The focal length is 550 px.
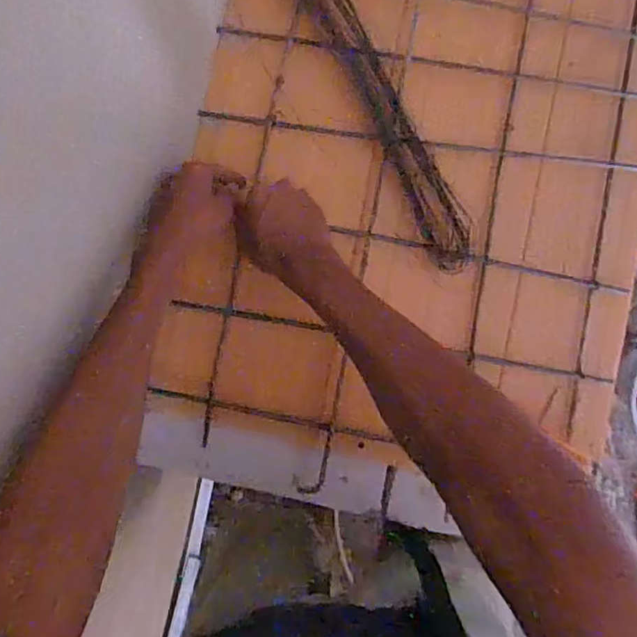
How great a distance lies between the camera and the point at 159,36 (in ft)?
1.575

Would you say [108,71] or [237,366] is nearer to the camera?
[108,71]

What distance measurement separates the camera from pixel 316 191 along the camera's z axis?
0.633 m

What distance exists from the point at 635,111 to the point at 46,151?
0.634 meters

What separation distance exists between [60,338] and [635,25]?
27.95 inches

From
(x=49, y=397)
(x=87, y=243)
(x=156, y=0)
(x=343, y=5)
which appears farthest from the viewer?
(x=343, y=5)

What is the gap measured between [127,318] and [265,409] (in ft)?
0.846

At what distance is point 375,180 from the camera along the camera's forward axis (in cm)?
62.5

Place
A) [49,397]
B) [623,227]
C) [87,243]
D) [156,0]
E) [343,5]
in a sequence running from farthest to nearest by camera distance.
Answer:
[623,227]
[343,5]
[156,0]
[87,243]
[49,397]

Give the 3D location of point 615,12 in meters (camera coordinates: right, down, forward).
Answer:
(0.352, -0.368, 0.624)

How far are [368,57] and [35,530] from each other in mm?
547

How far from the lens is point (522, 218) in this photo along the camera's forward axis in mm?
651

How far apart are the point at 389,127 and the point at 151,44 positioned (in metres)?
0.277

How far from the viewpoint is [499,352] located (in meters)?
0.661

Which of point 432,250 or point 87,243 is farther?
point 432,250

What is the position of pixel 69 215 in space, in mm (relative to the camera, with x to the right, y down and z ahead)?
(-194, -81, 406)

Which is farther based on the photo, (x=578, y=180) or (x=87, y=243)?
(x=578, y=180)

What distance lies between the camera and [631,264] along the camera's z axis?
2.154 ft

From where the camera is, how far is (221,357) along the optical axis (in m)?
0.653

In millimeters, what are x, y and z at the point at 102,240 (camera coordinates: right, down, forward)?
(-179, -66, 437)

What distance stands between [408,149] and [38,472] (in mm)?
474

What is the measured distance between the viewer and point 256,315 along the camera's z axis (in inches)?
25.71

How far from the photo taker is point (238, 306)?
64.9cm
